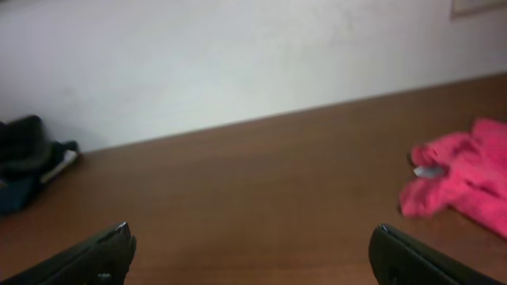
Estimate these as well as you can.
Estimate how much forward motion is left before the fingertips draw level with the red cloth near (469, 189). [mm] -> about 150 millimetres
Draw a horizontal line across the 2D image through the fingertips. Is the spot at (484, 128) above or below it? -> above
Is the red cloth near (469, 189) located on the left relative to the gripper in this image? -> nope
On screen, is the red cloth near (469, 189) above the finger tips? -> yep
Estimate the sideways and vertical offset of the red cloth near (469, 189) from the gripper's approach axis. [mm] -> right 226 millimetres, down 84 millimetres
